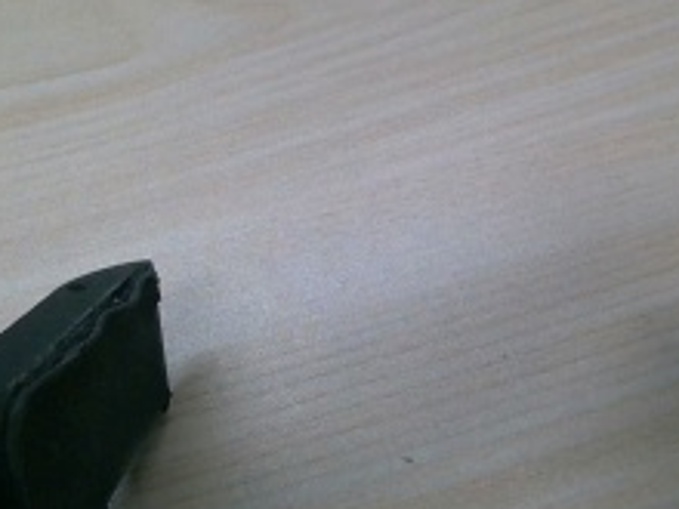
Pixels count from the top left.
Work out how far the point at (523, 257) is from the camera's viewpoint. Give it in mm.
110 millimeters

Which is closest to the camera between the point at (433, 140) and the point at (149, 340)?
the point at (149, 340)

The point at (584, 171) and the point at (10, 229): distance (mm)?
101 millimeters

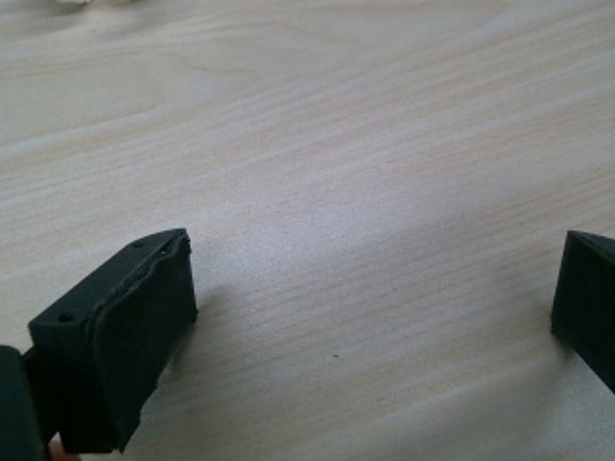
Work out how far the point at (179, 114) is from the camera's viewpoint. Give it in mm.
134 millimeters

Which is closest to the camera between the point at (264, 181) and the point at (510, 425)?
the point at (510, 425)

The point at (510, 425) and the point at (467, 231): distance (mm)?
47 millimeters

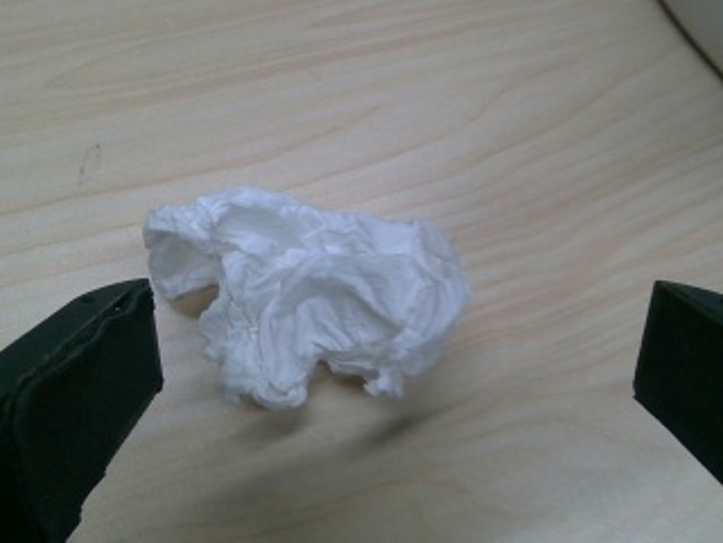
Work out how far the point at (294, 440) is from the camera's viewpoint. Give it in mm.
128 millimeters

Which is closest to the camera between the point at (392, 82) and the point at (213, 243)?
the point at (213, 243)

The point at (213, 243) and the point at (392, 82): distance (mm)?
100 millimeters

